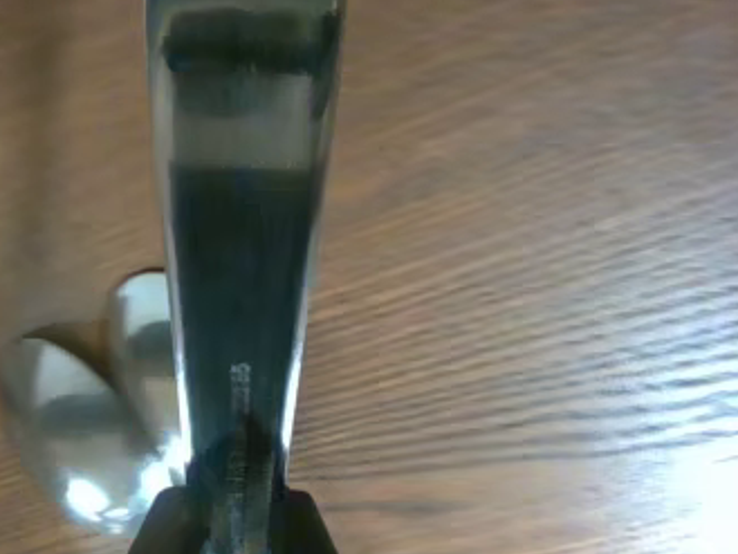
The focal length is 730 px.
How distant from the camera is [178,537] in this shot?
0.247 ft

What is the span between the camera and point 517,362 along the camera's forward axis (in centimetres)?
19.5

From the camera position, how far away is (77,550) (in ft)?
0.72

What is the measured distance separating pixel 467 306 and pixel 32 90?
0.399 feet

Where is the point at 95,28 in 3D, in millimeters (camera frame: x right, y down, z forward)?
(-65, -60, 164)

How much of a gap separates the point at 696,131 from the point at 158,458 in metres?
0.16

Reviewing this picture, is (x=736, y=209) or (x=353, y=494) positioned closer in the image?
(x=736, y=209)

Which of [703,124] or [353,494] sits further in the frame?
[353,494]

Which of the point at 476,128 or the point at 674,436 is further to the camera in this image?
the point at 674,436

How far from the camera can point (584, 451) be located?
0.668 ft

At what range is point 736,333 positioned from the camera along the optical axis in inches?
7.52

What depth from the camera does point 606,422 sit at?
0.20m

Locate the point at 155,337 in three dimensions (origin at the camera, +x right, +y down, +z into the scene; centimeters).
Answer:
(-5.8, 1.7, 19.3)

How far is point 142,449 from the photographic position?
20.3 cm

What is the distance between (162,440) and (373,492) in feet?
0.20

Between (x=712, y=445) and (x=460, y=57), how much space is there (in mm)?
117

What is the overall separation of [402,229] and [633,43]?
0.06m

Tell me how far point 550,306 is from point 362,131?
0.06m

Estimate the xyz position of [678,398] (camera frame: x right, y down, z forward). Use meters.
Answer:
(0.075, 0.030, 0.198)

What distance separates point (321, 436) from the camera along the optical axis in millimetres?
203

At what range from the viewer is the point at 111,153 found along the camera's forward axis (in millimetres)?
175
